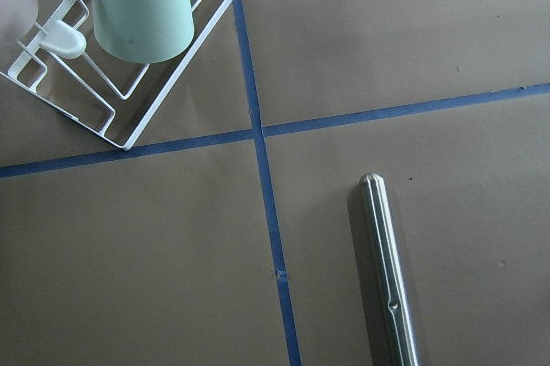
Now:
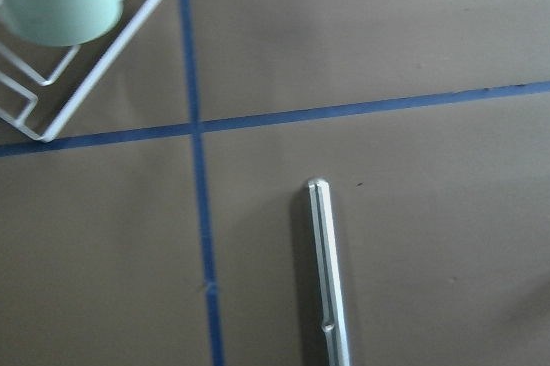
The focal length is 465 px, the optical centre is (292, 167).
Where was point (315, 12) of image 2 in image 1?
[360, 24]
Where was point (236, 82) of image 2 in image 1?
[292, 90]
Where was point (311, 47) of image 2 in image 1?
[359, 56]
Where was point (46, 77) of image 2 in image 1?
[123, 92]
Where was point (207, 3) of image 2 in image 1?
[263, 20]
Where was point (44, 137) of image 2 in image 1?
[125, 145]
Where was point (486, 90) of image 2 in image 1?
[521, 88]
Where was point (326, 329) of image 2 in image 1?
[391, 308]
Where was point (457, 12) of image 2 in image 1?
[490, 18]
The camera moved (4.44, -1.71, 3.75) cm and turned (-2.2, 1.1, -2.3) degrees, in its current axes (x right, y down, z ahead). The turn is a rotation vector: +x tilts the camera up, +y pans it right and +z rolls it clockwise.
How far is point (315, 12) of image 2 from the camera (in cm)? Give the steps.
In image 1: (360, 24)
Lens distortion: small
Corrected for the turn = (360, 24) rotated by (2.2, -1.1, 2.3) degrees = (358, 7)
Shift in x = 358 − 315 = 43 px
Pixels from centre = 358 − 292 = 66 px
Depth = (focal length × move right − pixels from centre × move ahead) ÷ shift = (465 × 4.44 − 66 × 3.75) ÷ 43 = (2064.6 − 247.5) ÷ 43 = 1817.1 ÷ 43 = 42.3 cm
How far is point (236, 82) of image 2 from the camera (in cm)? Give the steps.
In image 1: (292, 90)
Lens distortion: small
Corrected for the turn = (292, 90) rotated by (2.2, -1.1, 2.3) degrees = (287, 71)
Shift in x = 287 − 236 = 51 px
Pixels from centre = 287 − 292 = -5 px
Depth = (focal length × move right − pixels from centre × move ahead) ÷ shift = (465 × 4.44 − (-5) × 3.75) ÷ 51 = (2064.6 − (-18.75)) ÷ 51 = 2083.35 ÷ 51 = 40.9 cm
